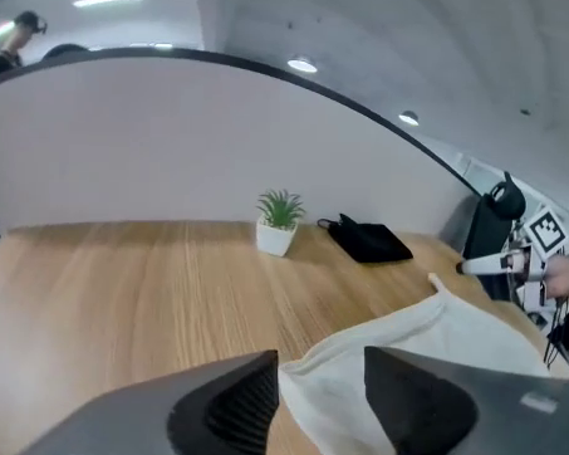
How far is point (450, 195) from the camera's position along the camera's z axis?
0.518m

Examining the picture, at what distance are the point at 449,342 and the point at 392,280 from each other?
0.452 feet

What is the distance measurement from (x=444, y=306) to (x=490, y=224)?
71.2 cm

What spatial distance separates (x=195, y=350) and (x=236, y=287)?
0.084 m

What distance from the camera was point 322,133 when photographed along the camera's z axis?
1.003 ft

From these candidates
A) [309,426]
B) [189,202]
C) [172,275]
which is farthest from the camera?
[189,202]

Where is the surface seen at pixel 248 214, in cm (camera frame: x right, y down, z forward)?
(-6.4, -2.4, 34.0)

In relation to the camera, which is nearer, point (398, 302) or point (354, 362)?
point (354, 362)

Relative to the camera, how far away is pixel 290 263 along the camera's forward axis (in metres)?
0.272

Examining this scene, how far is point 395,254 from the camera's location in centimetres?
35.0

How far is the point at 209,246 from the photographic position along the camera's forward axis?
0.867 ft

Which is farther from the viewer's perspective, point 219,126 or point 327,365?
point 219,126

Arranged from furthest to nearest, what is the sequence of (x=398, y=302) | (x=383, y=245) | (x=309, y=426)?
1. (x=383, y=245)
2. (x=398, y=302)
3. (x=309, y=426)

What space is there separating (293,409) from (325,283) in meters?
0.165

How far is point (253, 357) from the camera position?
0.075 meters

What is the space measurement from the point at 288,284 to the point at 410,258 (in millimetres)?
316

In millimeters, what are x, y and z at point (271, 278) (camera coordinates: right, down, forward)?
(-17, 64, 236)

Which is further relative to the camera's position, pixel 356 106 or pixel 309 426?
pixel 356 106

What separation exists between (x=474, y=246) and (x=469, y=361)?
69.1 centimetres

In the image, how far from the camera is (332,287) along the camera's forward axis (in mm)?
244

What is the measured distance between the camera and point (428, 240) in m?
0.540

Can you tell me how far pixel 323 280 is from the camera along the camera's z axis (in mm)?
252

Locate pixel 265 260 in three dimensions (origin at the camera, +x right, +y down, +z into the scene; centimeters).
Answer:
(-2.7, 4.6, 26.4)
